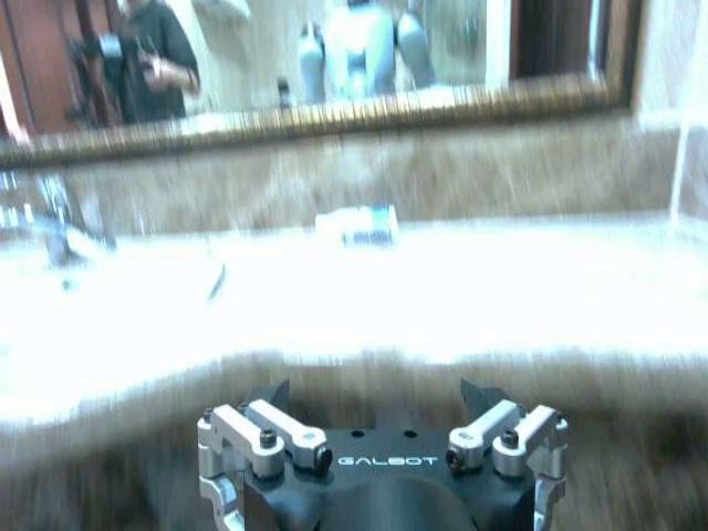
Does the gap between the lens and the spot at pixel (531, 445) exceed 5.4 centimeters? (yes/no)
Yes
